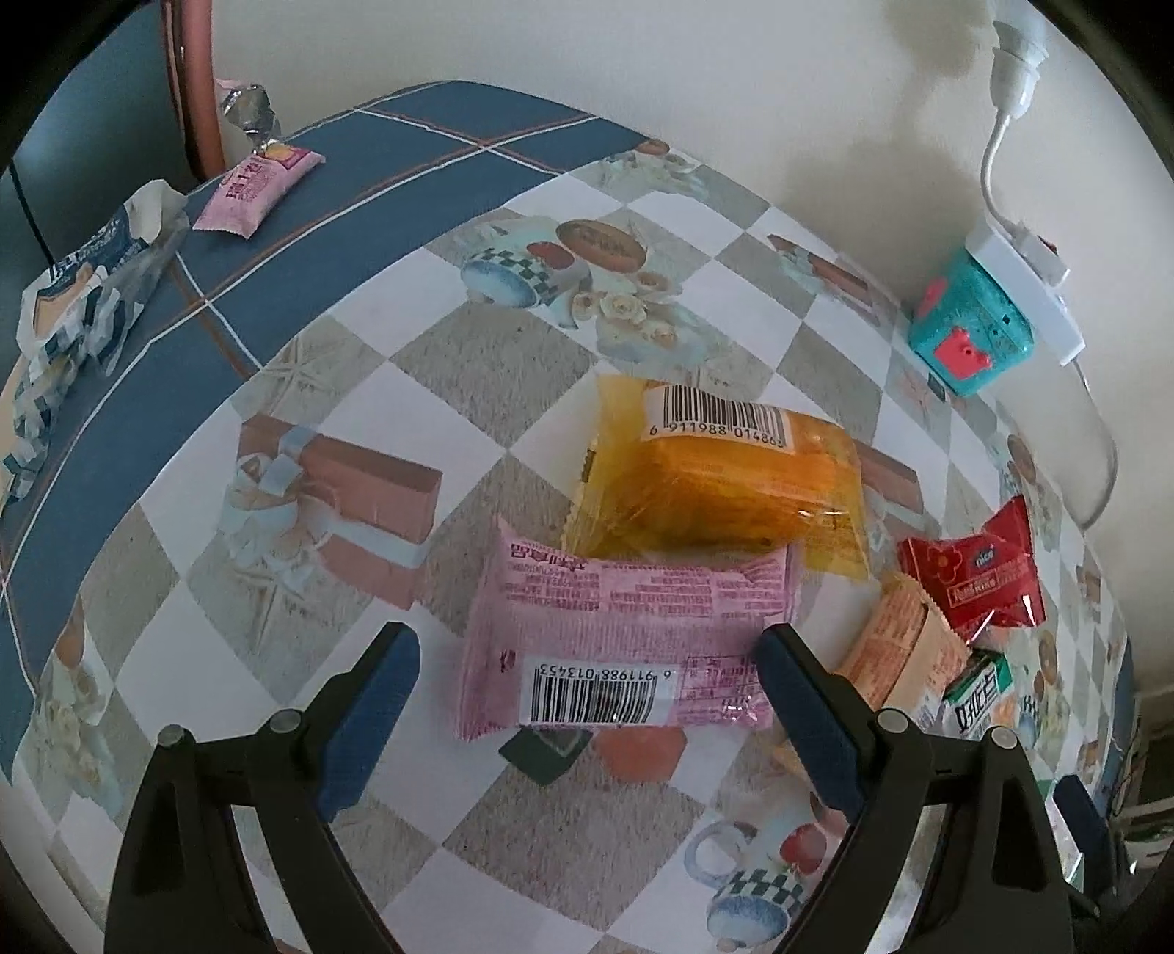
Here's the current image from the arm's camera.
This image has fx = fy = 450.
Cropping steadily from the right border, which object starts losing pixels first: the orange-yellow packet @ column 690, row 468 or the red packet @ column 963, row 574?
The red packet.

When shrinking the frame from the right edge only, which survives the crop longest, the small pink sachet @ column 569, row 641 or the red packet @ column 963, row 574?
The small pink sachet.

